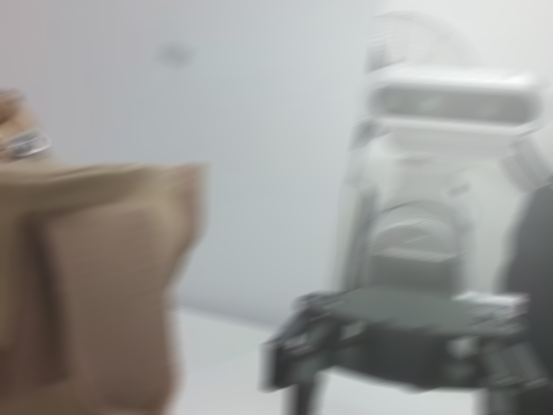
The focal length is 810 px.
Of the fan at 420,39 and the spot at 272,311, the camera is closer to the spot at 272,311.
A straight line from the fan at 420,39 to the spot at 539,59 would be 326 mm long.
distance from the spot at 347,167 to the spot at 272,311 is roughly 194 mm
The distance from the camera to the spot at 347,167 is 939 mm.
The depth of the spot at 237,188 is 955 mm.
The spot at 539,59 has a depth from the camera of 2205 mm.
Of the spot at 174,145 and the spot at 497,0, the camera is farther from the spot at 497,0.
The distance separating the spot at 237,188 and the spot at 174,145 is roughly 90 mm.
